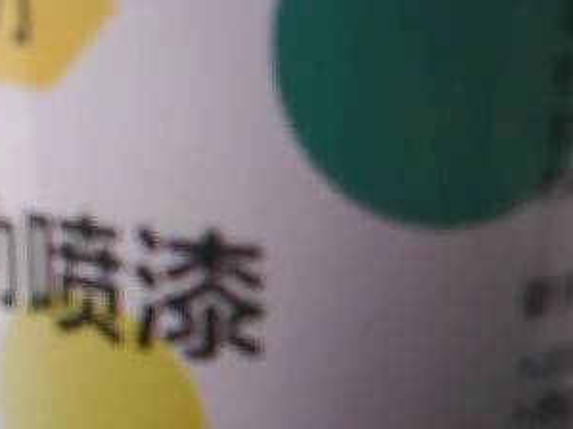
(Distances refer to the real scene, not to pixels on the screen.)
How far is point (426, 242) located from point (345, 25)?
0.61 inches

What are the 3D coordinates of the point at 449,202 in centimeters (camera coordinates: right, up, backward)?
(1.1, 0.1, -6.3)

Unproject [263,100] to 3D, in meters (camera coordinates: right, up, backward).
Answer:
(-0.001, 0.007, -0.061)

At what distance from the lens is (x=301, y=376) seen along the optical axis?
6.5cm

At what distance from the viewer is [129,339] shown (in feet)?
0.22

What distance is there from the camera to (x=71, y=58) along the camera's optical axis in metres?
0.06

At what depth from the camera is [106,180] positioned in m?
0.06

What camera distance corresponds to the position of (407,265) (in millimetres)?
64

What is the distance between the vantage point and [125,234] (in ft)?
0.21

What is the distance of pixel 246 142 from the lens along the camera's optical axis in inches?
2.42

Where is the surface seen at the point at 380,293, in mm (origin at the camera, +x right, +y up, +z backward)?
(6, -5, -64)

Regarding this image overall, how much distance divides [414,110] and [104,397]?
0.03 meters

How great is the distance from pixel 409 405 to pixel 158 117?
0.087ft

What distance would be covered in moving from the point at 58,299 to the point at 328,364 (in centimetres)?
2.0

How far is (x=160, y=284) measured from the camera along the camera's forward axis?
0.211 ft

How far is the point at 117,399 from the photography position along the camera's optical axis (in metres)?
0.07
